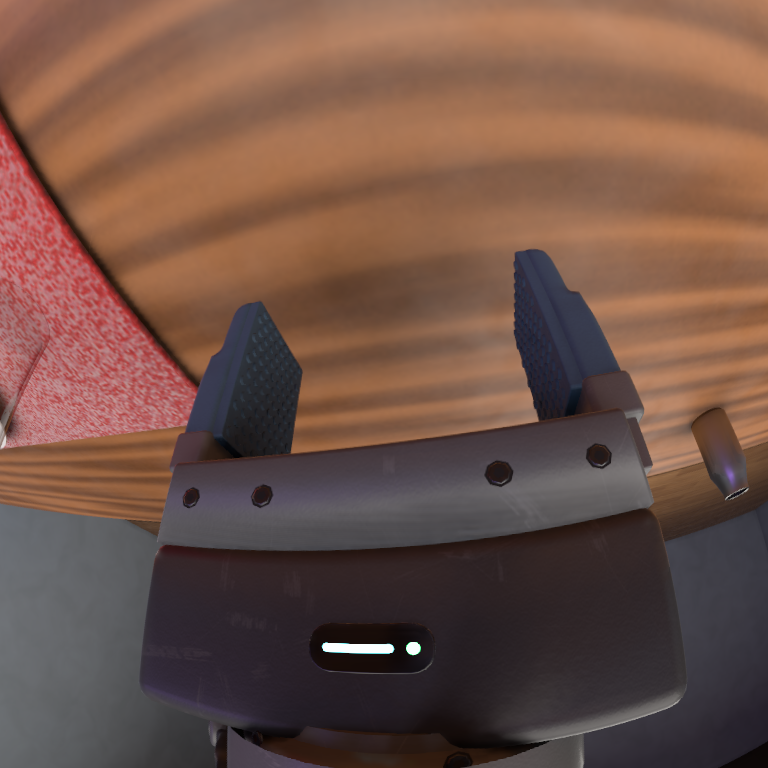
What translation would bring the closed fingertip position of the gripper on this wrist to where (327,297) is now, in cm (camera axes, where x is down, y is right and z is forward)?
(-1.9, -3.1, 5.2)

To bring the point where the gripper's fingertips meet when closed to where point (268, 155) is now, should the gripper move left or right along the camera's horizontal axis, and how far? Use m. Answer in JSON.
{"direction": "left", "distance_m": 0.047}

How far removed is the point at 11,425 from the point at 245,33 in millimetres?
420

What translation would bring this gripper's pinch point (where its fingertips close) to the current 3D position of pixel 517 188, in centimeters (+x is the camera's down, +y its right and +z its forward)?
(-5.5, 5.0, 0.6)

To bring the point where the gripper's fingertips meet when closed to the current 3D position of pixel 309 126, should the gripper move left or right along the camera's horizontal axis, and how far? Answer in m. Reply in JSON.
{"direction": "left", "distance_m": 0.030}

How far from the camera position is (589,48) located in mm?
86

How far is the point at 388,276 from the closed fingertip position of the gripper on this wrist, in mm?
50

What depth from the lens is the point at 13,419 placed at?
0.859 feet

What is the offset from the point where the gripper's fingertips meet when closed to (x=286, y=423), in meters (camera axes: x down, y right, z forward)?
(0.036, -0.036, -0.002)

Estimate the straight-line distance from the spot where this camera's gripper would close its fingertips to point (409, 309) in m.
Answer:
0.061

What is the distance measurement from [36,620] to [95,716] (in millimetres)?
1132

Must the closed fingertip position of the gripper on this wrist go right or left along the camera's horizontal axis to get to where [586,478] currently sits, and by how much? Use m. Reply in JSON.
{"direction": "right", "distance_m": 0.030}

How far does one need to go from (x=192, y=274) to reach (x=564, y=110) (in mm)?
175

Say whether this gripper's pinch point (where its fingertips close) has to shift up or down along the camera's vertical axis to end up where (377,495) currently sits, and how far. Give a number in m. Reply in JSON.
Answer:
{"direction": "down", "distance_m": 0.042}

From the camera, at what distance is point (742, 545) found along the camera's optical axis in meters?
4.144

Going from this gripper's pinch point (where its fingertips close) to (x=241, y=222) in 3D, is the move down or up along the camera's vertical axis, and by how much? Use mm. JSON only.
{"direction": "up", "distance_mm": 45}

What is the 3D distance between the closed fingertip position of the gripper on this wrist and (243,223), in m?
0.079

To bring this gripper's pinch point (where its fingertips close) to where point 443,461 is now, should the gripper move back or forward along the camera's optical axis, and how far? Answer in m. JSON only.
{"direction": "back", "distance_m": 0.064}

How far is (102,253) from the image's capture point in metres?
0.150

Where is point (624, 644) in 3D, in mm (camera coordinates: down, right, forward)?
(37, 34, 39)
